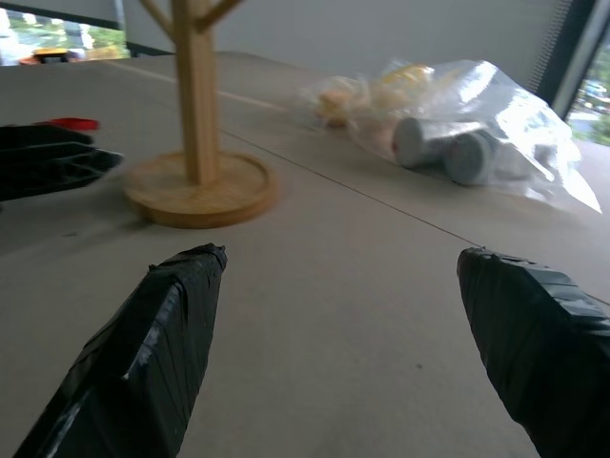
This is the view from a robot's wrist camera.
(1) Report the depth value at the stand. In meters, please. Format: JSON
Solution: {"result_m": 0.27}
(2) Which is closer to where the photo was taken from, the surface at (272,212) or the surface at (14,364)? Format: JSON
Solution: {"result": "surface at (14,364)"}
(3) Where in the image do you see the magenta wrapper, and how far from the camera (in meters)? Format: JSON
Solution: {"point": null, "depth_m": null}
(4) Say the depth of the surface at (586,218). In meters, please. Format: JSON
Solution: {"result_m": 0.32}
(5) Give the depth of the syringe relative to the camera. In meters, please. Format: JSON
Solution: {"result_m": null}
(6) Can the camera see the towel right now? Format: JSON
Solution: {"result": false}
